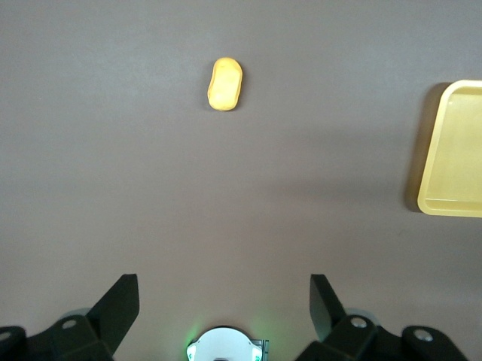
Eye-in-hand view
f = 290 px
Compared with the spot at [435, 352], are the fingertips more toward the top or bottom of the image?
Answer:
top
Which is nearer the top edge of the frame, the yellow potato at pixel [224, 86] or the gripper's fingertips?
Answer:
the yellow potato at pixel [224, 86]
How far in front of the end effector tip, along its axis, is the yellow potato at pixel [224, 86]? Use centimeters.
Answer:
36.9cm
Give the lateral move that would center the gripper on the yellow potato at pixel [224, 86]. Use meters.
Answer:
0.023m left
